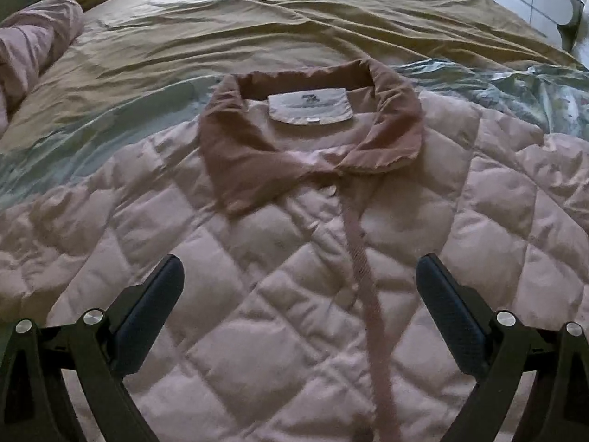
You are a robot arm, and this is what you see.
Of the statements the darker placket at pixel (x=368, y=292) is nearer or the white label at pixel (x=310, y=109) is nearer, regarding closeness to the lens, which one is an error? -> The white label is nearer.
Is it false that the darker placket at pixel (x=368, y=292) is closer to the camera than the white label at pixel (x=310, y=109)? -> No.
